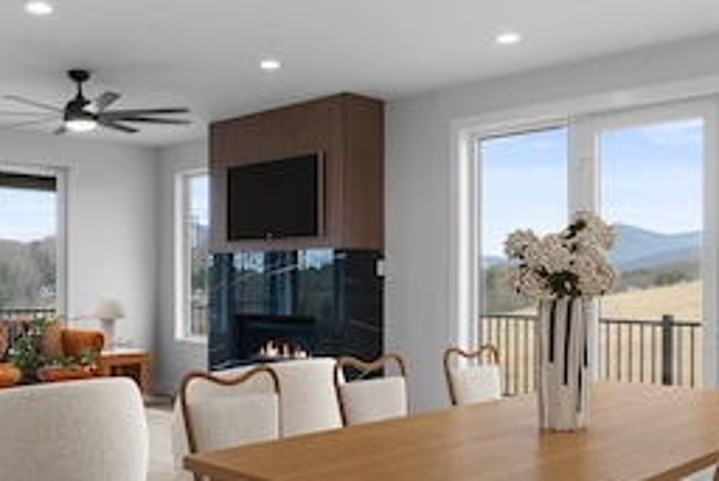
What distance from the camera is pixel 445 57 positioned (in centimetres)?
517

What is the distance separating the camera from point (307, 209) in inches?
244

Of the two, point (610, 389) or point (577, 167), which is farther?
point (577, 167)

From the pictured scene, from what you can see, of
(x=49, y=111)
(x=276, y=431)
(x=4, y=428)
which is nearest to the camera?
(x=276, y=431)

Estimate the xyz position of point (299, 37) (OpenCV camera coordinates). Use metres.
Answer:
(-0.36, -1.14, 4.69)

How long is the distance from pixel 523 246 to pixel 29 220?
240 inches

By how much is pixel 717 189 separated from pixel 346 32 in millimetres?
2248

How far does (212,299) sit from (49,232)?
184 centimetres

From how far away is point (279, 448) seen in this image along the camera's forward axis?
2.14 m

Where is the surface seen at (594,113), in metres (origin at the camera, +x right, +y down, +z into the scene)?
(1.43, -0.77, 5.21)

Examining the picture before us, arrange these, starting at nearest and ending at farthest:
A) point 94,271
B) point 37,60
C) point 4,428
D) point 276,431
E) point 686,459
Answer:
1. point 686,459
2. point 276,431
3. point 4,428
4. point 37,60
5. point 94,271

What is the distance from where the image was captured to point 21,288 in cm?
732

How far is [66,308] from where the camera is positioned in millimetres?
7581

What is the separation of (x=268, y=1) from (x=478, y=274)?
102 inches

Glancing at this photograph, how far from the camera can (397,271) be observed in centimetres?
614

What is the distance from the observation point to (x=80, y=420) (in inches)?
127

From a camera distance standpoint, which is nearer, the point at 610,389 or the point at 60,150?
the point at 610,389

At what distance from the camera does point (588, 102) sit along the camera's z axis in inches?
203

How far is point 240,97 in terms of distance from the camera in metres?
6.14

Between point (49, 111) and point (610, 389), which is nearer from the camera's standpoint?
point (610, 389)

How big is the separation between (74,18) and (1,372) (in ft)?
9.60

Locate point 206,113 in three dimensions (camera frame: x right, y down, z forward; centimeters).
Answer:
(-129, -104, 672)

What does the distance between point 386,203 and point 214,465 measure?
14.7 feet
